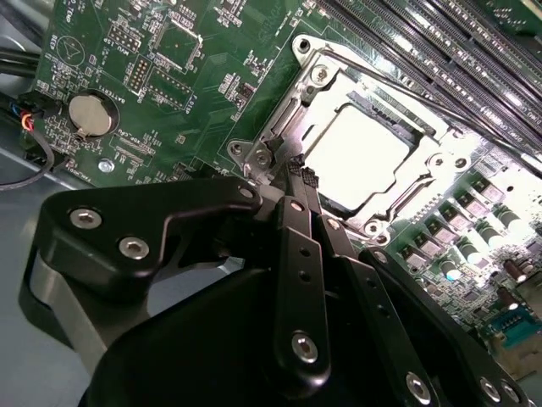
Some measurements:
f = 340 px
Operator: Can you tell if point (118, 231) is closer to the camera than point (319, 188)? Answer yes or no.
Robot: Yes.
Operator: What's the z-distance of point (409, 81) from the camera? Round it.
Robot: 14cm.
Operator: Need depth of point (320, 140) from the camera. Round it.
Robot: 15cm.
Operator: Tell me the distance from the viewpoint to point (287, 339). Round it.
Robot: 6cm.
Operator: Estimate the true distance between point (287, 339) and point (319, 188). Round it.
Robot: 11cm.
